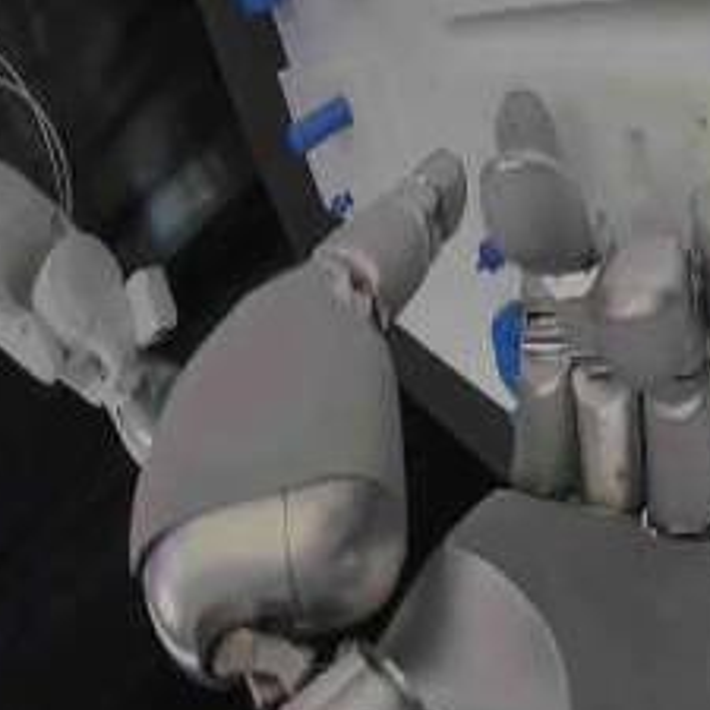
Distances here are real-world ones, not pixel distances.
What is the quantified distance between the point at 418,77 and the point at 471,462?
615mm

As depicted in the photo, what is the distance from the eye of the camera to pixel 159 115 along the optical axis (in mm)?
855

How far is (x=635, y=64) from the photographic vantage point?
3.51 inches

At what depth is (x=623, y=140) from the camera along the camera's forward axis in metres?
0.102

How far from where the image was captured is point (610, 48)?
97 mm

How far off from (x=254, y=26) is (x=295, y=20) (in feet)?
0.447

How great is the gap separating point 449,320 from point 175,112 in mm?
819

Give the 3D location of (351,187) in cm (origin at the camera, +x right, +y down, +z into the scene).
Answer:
(-0.5, -9.1, 29.2)

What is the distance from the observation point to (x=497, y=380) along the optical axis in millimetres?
296

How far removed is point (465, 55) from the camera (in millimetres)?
150

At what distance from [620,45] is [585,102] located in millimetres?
18

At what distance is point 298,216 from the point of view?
56.7cm

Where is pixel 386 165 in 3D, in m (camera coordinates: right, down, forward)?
(0.015, -0.084, 0.235)

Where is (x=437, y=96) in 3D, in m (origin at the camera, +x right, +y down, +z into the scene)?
(0.033, -0.094, 0.179)

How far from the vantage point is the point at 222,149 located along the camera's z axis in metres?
0.945

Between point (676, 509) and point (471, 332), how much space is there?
223 mm

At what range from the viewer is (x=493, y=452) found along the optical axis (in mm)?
414

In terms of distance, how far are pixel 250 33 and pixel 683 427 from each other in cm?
45.4
